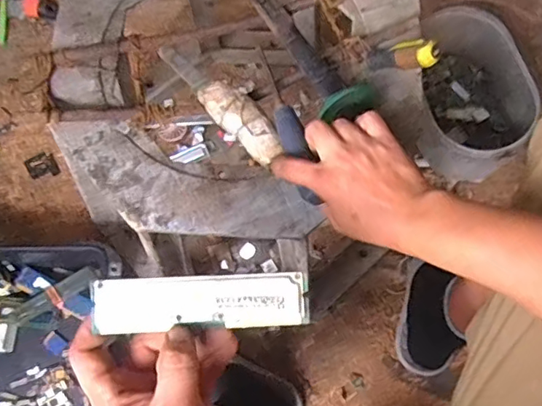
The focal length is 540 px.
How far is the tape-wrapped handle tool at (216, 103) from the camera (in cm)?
55.1
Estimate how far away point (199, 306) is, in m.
0.324
